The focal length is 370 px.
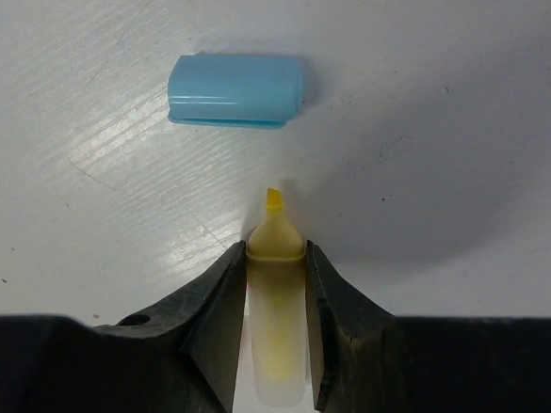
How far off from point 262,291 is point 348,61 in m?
0.091

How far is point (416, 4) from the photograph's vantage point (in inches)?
4.49

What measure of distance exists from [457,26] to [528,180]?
6.0cm

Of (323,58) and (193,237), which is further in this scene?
(193,237)

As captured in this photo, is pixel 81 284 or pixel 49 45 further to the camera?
pixel 81 284

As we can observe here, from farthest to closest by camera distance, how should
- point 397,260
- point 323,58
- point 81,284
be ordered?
point 81,284
point 397,260
point 323,58

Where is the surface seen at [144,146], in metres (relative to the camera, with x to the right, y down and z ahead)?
(-0.050, -0.023, 0.142)

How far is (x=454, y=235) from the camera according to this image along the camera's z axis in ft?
0.461

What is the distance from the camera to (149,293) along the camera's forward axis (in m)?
0.168

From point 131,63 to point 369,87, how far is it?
0.084 m

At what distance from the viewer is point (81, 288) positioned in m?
0.171

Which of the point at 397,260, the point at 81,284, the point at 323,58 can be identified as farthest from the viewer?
the point at 81,284

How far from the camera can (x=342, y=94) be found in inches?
4.99

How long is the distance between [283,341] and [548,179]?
11.9cm

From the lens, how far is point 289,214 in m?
0.145

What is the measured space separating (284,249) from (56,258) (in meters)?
0.104

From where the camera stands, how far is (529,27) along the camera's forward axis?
0.112 metres

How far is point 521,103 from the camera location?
4.75 inches

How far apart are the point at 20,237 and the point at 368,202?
0.492ft

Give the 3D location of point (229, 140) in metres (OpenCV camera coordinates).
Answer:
(-0.017, -0.024, 0.137)

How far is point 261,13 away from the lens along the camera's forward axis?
12.1 centimetres

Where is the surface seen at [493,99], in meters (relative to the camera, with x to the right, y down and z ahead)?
(0.073, -0.036, 0.121)
